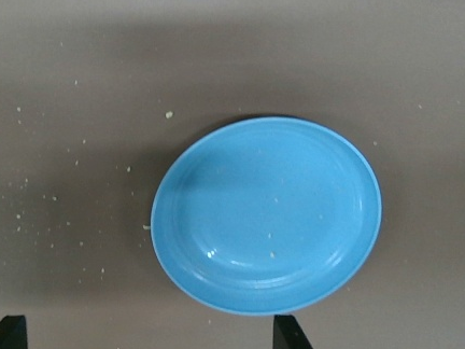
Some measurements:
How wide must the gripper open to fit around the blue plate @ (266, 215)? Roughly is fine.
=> 20 centimetres
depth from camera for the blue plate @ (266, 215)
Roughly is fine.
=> 38 centimetres
